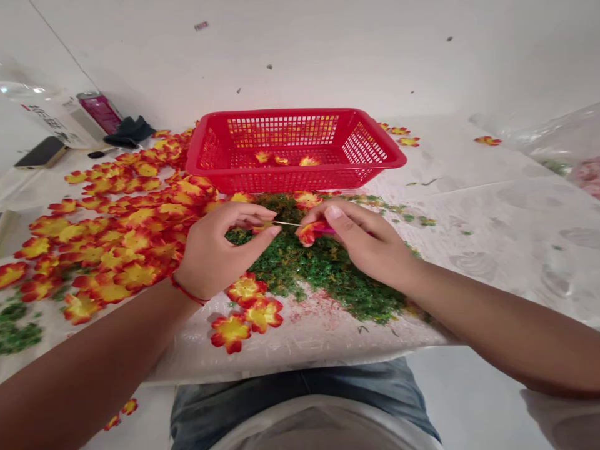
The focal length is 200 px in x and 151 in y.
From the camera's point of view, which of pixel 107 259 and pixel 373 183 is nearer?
pixel 107 259

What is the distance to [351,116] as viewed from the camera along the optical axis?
43.8 cm

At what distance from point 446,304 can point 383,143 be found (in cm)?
32.2

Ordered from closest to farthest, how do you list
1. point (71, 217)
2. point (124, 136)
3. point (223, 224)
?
point (223, 224) → point (71, 217) → point (124, 136)

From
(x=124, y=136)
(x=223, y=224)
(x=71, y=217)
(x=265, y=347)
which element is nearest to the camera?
(x=223, y=224)

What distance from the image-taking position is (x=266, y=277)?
271mm

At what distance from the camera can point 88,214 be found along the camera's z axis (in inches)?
11.91

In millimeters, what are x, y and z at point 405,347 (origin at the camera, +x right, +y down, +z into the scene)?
(124, 196, 260)

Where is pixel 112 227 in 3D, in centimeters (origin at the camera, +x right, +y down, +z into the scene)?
(-30.8, 0.6, 28.0)

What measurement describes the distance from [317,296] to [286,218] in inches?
6.34

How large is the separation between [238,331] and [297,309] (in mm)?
80

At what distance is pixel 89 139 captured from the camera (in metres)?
0.381

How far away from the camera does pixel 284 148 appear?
461 millimetres

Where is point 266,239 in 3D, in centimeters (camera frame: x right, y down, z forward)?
(-3.9, 2.2, 22.3)

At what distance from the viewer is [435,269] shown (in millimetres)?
233

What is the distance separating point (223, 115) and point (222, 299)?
0.461 m

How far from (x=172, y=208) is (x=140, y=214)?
0.158 feet

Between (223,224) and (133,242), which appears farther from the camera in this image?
(133,242)

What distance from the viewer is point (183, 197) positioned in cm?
30.3

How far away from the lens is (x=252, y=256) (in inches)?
8.16

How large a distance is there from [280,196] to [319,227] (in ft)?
0.528

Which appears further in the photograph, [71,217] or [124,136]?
[124,136]

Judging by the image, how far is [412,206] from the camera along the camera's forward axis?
0.404 metres
